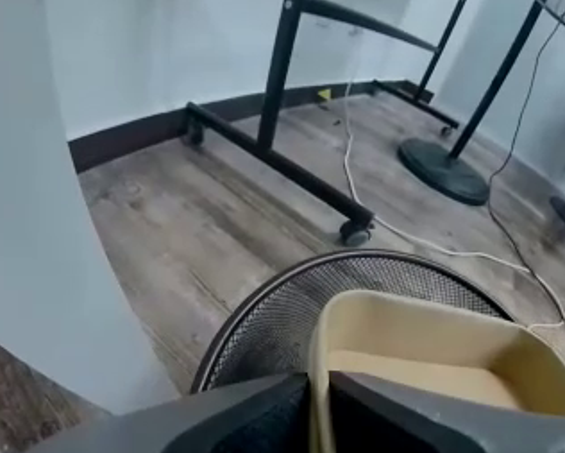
**Question:** How far are the container located at [462, 362] and the point at [469, 18] from each other? (Unit: millimeters)
**Answer:** 2343 mm

**Question:** quick q: the container located at [462, 362] under 300 mm from the cam?
**Answer:** Yep

**Question:** Depth reading at the point at [469, 18]? (Unit: millimeters)
**Answer:** 1386 mm

